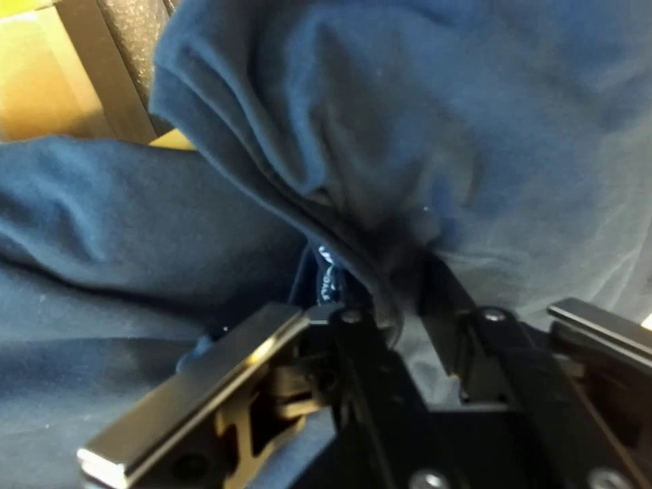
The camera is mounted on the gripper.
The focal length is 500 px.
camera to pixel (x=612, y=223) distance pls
175 millimetres
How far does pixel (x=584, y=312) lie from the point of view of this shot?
130 millimetres
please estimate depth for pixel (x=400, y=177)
154 millimetres
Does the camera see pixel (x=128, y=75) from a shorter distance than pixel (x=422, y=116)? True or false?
false
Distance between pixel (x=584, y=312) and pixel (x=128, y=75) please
472 millimetres
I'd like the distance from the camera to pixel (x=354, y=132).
147 millimetres
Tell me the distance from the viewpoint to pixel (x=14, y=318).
152 millimetres
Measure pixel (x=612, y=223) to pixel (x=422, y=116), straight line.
80 millimetres
